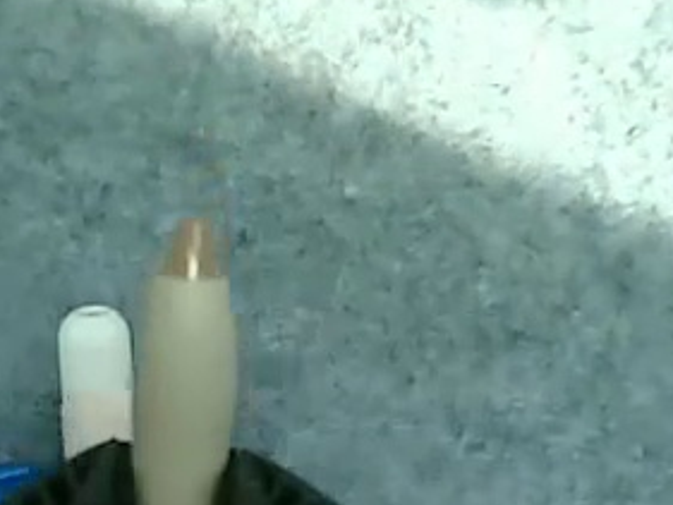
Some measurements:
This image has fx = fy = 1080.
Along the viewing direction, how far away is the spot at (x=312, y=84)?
Its depth is about 0.17m.
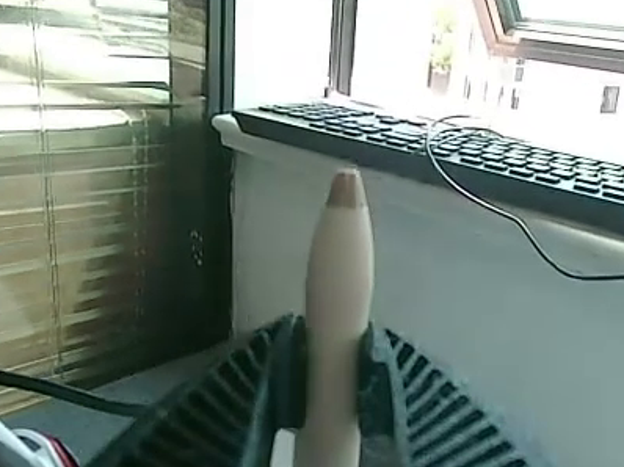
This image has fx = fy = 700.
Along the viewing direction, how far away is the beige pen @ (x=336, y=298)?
Its depth is about 0.13m.
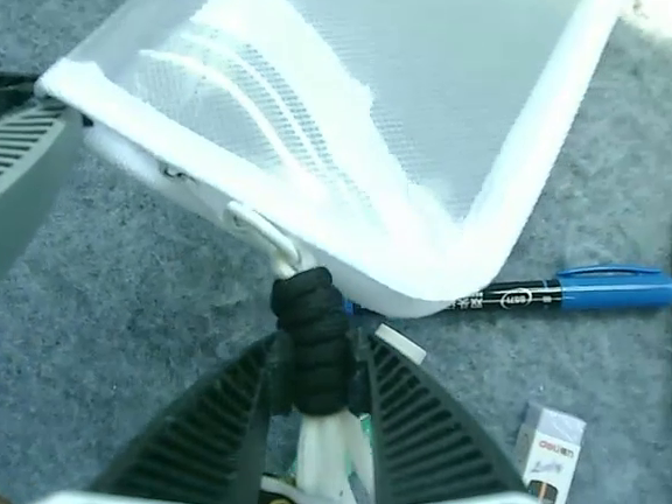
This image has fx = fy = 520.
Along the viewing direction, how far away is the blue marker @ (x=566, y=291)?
Its depth is about 0.19m.
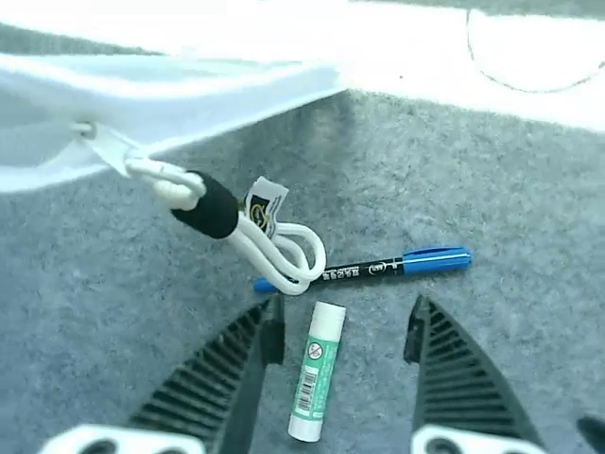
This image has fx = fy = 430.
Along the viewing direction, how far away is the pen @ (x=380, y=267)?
Its depth is about 0.27m.
